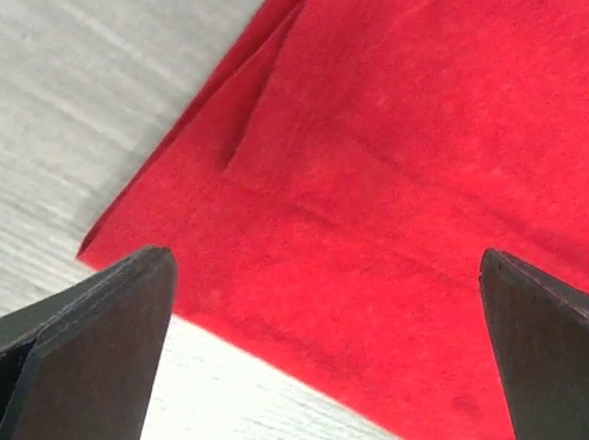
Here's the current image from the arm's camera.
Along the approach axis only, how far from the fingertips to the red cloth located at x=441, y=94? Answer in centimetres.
9.2 centimeters.
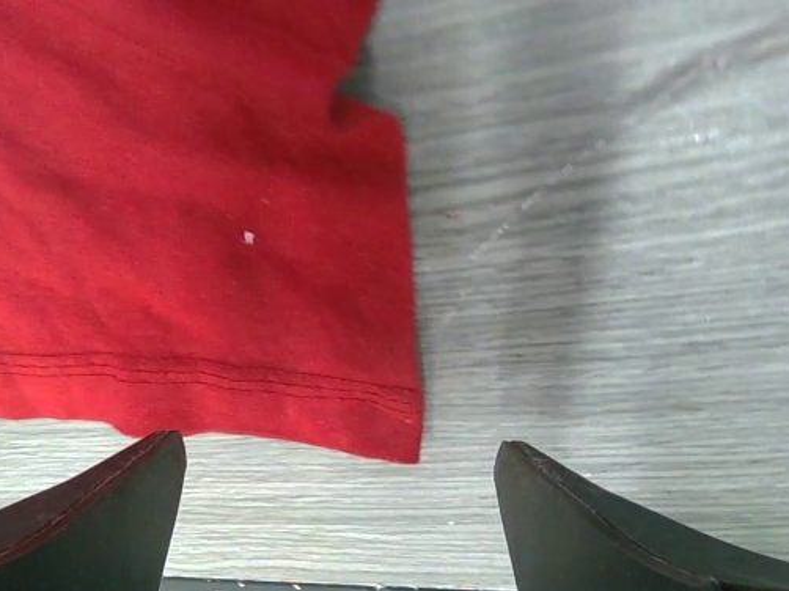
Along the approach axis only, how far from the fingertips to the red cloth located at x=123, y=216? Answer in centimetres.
5.0 centimeters.
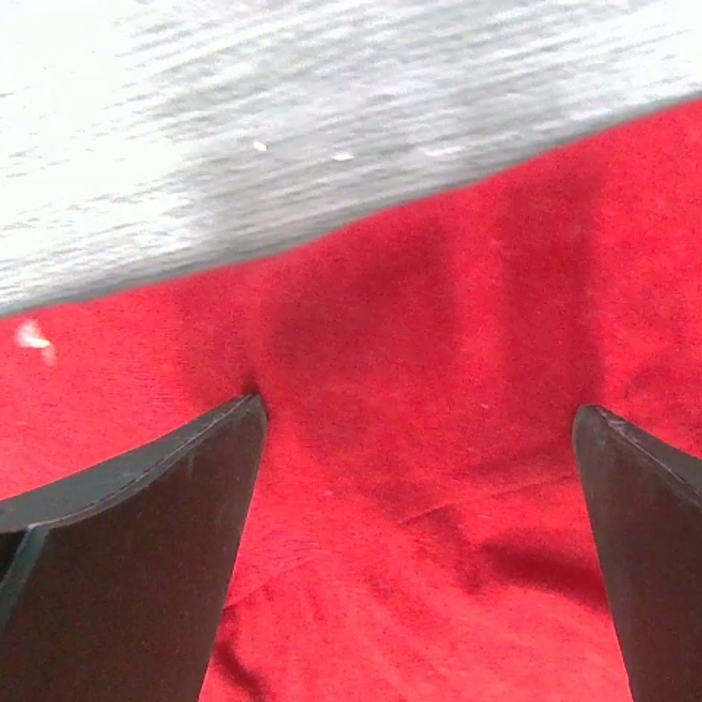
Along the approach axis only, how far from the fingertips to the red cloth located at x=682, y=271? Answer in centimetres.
2.4 centimeters.
